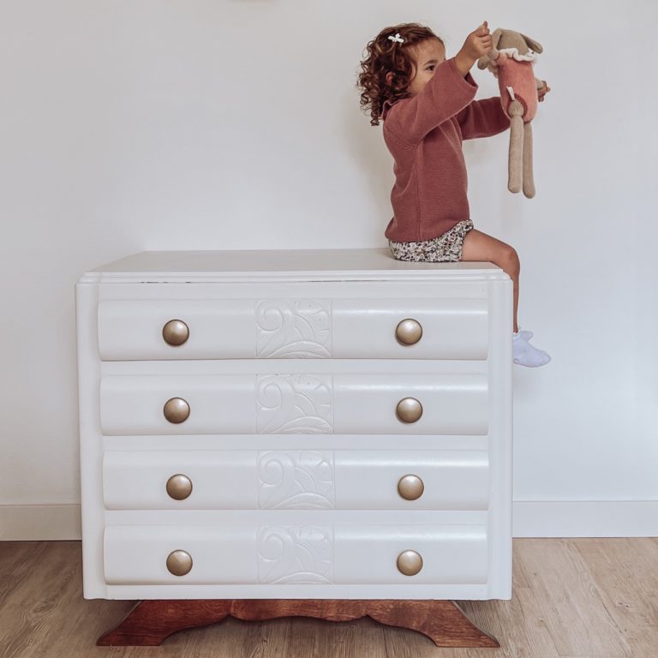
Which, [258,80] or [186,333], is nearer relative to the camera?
[186,333]

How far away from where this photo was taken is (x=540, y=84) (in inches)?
71.2

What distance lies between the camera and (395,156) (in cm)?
175

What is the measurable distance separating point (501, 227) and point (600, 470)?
2.17 ft

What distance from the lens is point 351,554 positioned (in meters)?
1.57

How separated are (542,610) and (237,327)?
87cm

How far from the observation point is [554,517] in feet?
6.84

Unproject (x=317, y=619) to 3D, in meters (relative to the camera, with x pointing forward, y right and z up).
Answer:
(1.70, -0.02, -0.59)

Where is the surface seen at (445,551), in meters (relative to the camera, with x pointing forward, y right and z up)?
(1.57, 0.22, -0.42)

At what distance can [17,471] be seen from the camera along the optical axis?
212 centimetres

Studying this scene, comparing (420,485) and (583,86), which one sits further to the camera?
(583,86)

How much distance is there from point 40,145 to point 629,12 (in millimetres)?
1421

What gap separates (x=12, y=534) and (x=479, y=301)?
136 cm

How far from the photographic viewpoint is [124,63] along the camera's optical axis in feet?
6.46

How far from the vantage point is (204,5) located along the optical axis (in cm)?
195

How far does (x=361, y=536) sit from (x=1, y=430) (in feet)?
3.44

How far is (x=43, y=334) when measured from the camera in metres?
2.07

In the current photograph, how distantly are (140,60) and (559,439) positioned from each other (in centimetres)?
137

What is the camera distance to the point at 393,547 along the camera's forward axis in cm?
157

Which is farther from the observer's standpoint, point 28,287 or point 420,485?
point 28,287

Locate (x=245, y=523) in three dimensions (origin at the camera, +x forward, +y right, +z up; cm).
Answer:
(158, -16, -37)
